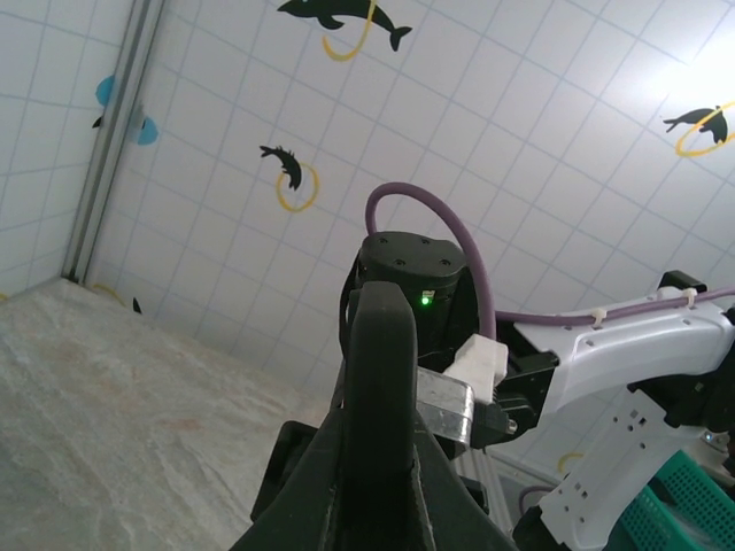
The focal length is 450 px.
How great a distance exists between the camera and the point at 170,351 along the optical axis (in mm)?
691

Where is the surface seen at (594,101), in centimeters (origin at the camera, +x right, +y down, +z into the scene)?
(34.0, -26.2, 66.4)

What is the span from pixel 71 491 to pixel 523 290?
0.673 metres

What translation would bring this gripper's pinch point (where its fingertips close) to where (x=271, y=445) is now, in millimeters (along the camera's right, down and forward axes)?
(-132, 199, 522)

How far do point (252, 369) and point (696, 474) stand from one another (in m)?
0.746

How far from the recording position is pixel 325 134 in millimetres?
697

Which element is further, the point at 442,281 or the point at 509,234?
the point at 509,234

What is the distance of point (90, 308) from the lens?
0.689 meters

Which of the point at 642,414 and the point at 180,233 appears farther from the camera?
the point at 180,233

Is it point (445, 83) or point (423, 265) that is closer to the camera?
point (423, 265)

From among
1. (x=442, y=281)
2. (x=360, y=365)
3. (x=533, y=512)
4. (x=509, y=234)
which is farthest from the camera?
(x=509, y=234)

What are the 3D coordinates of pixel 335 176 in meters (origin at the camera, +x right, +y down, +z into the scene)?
(-0.048, -0.161, 0.717)

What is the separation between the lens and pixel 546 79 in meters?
0.658

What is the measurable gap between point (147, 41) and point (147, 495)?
1.972 ft

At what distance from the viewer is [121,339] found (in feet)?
2.175

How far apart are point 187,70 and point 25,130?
0.236 meters

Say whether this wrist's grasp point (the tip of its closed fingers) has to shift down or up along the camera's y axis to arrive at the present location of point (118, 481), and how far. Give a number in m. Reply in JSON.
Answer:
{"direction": "down", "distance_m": 0.184}

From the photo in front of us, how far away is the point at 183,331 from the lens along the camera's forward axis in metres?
0.819

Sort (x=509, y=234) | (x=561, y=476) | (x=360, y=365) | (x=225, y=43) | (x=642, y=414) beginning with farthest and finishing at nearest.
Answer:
(x=561, y=476) → (x=509, y=234) → (x=225, y=43) → (x=642, y=414) → (x=360, y=365)

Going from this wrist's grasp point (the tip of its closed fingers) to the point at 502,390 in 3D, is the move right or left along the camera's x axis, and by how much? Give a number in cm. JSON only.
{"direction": "right", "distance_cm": 8.5}

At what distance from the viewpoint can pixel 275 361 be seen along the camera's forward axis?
829 millimetres

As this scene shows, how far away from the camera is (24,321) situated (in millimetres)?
605

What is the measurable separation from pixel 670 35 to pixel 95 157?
86.8 centimetres

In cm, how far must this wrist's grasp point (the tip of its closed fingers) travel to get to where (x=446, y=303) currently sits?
15.4

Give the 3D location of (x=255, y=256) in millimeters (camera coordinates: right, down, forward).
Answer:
(-189, -36, 767)

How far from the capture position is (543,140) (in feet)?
2.250

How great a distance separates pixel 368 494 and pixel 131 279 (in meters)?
0.829
